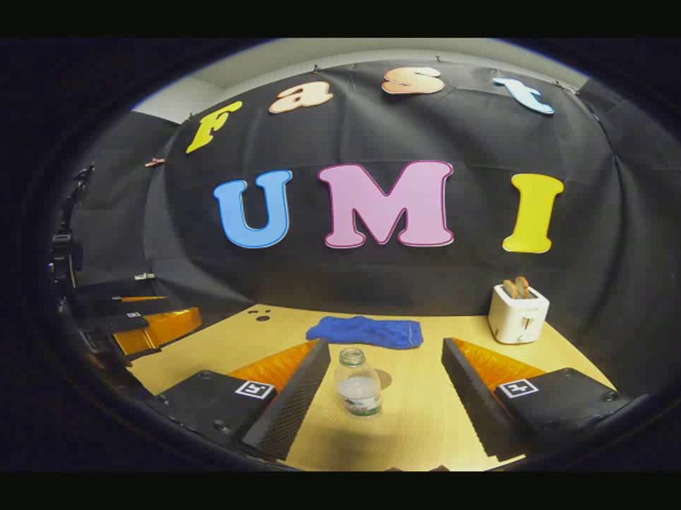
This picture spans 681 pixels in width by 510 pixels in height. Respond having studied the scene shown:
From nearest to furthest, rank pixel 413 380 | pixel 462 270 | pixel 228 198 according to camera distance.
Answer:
pixel 413 380 → pixel 462 270 → pixel 228 198

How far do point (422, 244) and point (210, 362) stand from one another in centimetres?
75.6

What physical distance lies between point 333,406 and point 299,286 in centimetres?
49.7

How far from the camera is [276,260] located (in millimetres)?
809

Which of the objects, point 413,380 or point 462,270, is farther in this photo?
point 462,270

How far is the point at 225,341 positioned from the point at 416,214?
76.2 cm

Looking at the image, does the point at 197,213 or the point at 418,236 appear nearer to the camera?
the point at 418,236

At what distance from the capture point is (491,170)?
0.526 metres

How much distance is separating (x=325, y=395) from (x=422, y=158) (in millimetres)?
735

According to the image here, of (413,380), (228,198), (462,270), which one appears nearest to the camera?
(413,380)

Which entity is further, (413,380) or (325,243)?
(325,243)

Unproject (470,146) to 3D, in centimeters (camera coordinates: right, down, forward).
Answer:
(34.8, -36.5, 52.6)

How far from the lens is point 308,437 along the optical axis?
29.9cm

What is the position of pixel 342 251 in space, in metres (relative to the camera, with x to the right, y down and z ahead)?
(0.006, -0.013, 0.729)

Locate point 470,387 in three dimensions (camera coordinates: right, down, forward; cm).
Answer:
(5.8, 6.9, 7.9)

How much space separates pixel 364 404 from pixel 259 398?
1.060ft

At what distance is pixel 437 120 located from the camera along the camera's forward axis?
1.745ft

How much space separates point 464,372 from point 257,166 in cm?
84.4

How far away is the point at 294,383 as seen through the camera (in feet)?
0.294

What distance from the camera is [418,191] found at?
1.991 feet

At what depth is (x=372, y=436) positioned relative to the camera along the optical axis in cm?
29.2

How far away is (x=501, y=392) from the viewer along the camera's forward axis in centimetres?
5.9

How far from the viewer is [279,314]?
2.799 feet
